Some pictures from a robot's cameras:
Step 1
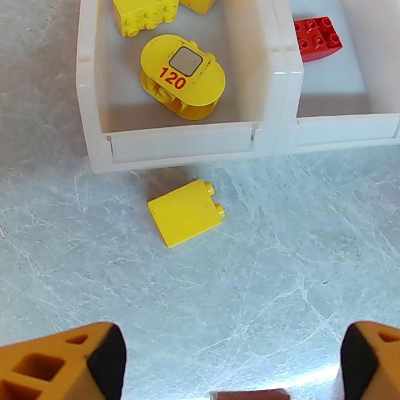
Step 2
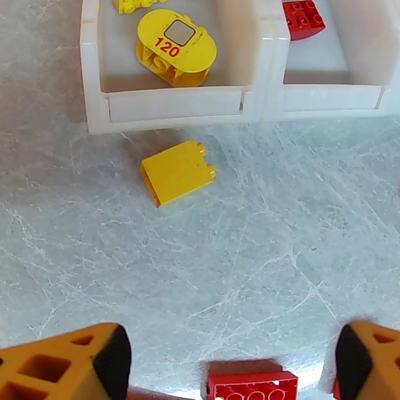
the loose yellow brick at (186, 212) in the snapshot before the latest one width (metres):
0.039
